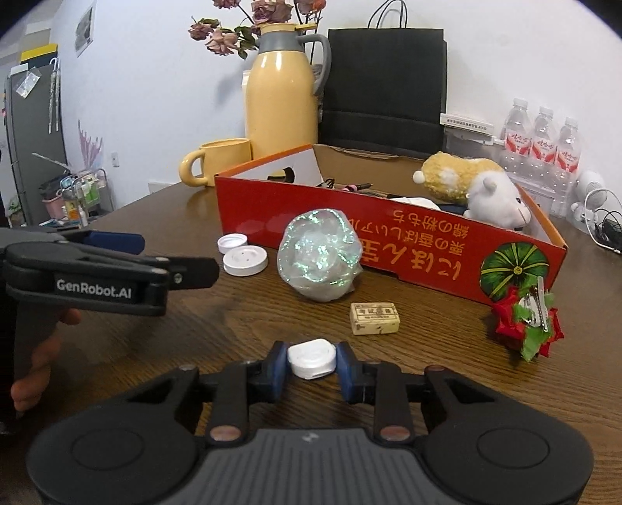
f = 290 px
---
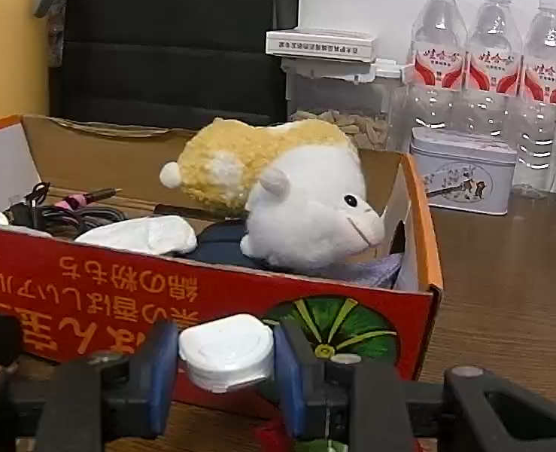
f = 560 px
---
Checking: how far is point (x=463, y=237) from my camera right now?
0.455 metres
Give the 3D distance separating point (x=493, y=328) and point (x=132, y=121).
0.436 metres
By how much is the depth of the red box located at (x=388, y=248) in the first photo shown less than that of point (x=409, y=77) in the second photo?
0.335 metres
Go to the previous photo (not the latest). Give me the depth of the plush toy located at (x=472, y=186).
0.229 metres
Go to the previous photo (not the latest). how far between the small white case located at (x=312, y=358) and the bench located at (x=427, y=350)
0.090 metres
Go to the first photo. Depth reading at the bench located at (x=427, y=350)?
0.177 metres
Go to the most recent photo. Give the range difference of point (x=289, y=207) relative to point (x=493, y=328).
-0.072 metres
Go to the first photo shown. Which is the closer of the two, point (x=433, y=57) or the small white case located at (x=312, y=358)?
the small white case located at (x=312, y=358)
